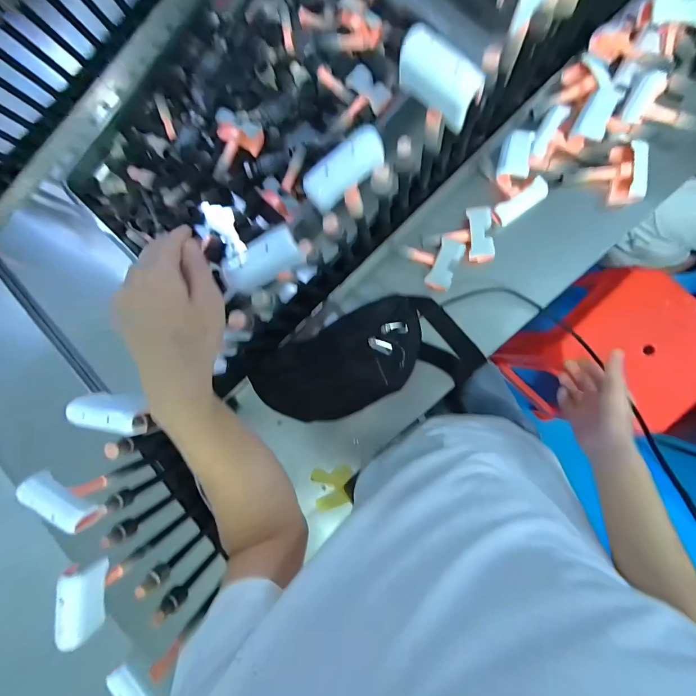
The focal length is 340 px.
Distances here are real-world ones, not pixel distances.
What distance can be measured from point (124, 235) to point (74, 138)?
0.902 feet

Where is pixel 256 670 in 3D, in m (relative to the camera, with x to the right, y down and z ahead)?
(-0.063, 0.222, 0.231)

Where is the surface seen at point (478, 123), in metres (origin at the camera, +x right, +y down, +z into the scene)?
(0.182, -0.313, 0.467)

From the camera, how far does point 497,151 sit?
19.81 inches

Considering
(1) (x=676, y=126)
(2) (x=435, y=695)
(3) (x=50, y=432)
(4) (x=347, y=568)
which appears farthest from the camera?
(3) (x=50, y=432)

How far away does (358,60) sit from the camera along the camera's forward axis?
53.6cm

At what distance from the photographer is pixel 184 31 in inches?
22.62

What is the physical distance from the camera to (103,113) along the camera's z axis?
666 millimetres

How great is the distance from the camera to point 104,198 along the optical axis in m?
0.624

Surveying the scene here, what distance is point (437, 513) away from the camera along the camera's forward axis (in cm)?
34.8

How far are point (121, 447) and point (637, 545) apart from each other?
0.619m

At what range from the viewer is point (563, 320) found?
823mm

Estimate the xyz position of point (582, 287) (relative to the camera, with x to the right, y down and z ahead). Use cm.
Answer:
(59.2, -15.2, 84.5)

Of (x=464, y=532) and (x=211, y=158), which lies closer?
(x=464, y=532)

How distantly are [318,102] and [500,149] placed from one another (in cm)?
30.3

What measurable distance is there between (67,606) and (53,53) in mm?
833

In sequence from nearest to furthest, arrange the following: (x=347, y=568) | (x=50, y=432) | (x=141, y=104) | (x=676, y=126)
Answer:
(x=347, y=568) < (x=676, y=126) < (x=141, y=104) < (x=50, y=432)

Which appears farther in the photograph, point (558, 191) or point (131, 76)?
point (131, 76)

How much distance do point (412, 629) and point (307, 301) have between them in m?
0.430

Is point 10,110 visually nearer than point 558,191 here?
No

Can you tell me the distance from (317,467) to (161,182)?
56.8cm

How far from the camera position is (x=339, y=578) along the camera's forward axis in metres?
0.274

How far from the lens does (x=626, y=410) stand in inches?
16.89
